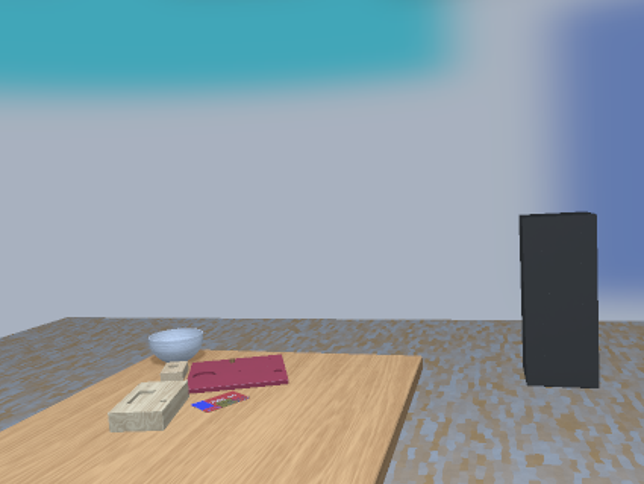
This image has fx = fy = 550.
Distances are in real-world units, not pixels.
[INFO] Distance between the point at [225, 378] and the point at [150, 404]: 0.20m
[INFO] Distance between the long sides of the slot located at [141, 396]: 0.03m
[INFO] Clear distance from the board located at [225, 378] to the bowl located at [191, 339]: 0.02m
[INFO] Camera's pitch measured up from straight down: 86°
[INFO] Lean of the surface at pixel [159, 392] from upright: 89°
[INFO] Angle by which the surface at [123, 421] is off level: 89°
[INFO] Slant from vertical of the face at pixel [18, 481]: 90°
